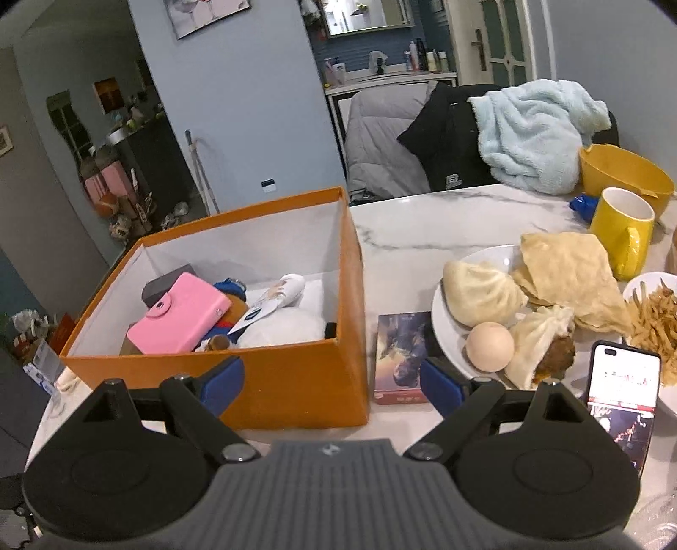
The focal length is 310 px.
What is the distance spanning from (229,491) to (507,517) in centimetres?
4.5

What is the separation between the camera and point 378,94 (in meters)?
0.75

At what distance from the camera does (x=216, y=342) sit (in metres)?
0.25

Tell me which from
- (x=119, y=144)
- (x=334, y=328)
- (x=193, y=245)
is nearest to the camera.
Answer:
(x=334, y=328)

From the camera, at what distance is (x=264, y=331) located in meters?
0.26

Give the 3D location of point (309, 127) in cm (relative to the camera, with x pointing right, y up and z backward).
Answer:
(-13.6, 87.6, -160.6)

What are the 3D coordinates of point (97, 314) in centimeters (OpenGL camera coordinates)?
(-26.9, -3.3, -28.7)

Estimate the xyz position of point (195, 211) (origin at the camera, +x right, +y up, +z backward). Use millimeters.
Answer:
(-1322, 697, -2768)

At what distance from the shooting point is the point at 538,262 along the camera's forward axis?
266 mm

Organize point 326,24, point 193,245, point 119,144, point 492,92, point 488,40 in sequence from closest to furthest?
1. point 193,245
2. point 492,92
3. point 488,40
4. point 326,24
5. point 119,144

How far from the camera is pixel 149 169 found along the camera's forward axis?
243.4 centimetres

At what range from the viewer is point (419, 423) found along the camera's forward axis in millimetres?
233

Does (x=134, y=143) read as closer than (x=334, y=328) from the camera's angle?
No

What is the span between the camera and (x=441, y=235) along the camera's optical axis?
41.2 centimetres

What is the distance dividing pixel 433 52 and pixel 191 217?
7.872ft

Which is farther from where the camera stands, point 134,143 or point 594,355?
point 134,143

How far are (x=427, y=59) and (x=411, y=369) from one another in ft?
6.55

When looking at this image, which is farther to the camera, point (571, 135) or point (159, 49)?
point (159, 49)

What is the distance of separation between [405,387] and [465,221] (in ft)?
0.94

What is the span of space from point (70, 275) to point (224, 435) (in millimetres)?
2574

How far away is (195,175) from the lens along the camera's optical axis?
1.70 meters

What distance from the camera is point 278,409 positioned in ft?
0.73

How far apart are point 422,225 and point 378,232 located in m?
0.07
